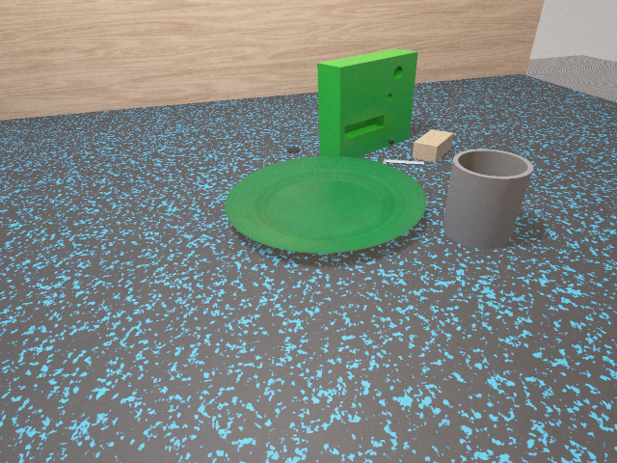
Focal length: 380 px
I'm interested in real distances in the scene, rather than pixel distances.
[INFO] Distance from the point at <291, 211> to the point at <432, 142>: 26cm
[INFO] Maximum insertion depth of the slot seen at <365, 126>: 2cm
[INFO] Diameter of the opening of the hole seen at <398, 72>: 2cm
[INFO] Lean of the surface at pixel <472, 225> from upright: 2°
